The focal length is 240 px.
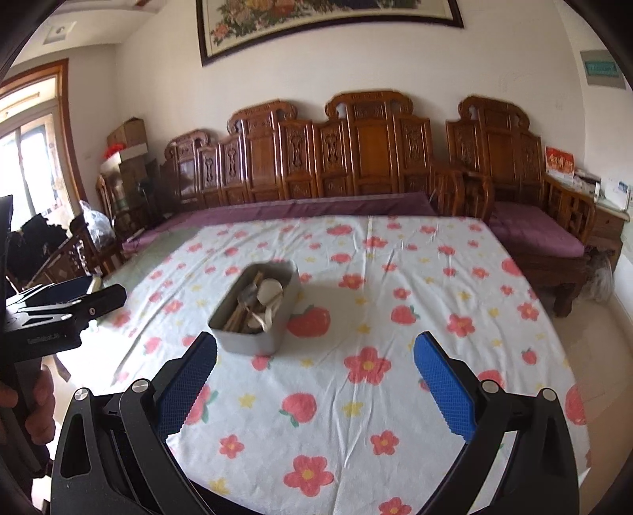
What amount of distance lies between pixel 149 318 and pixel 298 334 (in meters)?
0.39

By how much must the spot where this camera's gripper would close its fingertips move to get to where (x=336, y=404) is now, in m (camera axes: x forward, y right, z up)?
(0.160, 0.028, -0.147)

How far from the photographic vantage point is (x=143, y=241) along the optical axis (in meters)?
1.32

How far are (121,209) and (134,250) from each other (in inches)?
24.17

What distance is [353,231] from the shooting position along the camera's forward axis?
719 mm

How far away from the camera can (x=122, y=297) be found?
14.5cm

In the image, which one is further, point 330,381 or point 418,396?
point 330,381

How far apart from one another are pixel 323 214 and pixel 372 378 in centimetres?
95.8

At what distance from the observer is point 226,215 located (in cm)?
142.4

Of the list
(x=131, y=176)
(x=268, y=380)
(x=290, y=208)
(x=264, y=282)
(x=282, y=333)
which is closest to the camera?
(x=268, y=380)

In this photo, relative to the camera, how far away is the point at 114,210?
1440 mm

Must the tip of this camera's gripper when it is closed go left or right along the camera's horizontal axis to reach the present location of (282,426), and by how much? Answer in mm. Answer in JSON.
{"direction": "left", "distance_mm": 44}

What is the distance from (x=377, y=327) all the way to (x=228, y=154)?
1608mm

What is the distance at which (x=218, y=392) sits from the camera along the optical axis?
31.9 centimetres

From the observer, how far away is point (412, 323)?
1.284 ft

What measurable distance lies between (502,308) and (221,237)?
0.87 m

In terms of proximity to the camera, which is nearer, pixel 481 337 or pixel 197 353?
pixel 197 353

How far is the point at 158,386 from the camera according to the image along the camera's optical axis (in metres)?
0.07

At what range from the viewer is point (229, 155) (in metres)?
1.51

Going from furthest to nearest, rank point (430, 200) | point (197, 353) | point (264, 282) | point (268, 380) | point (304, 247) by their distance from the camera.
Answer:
point (430, 200), point (304, 247), point (264, 282), point (268, 380), point (197, 353)

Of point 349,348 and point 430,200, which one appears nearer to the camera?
point 349,348

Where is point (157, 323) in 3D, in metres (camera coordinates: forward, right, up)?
(0.472, -0.368, -0.132)

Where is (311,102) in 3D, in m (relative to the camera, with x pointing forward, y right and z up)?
(1.267, -0.021, 1.020)

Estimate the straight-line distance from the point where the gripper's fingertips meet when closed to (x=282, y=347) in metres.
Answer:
0.28

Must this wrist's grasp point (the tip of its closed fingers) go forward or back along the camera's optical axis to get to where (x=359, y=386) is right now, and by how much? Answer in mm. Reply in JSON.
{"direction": "forward", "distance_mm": 180}

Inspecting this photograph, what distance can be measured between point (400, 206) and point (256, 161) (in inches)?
38.11

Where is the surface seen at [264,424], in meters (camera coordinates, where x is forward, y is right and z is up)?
(0.273, -0.069, -0.210)
